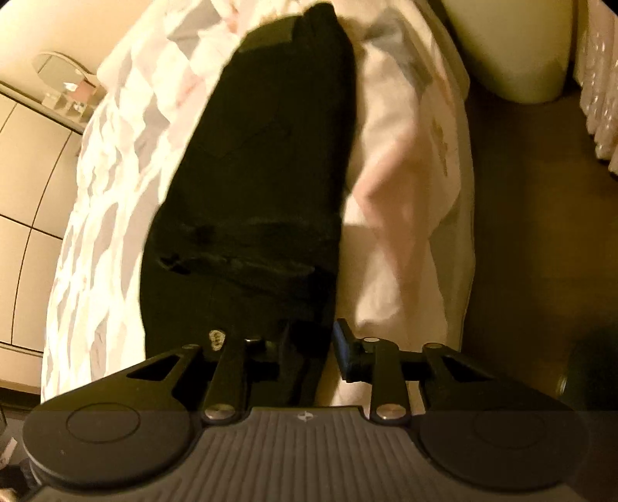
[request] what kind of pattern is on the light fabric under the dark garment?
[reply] It has a geometric pattern of angular patches in grey, white and pale pink.
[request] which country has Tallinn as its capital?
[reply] Estonia
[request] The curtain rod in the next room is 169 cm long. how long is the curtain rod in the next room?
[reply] It's 169 cm long.
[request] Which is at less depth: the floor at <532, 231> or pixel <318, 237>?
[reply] Pixel <318, 237>.
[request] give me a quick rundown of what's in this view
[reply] A black garment lies on a light patterned sheet, with the two-sided black gripper in the foreground. A brown floor and a pale rounded container are on the right, and pale panels with dark seams are on the left. A small round mirror-like item sits near the top left.
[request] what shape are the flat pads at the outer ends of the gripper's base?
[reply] They're rounded, roughly like discs.
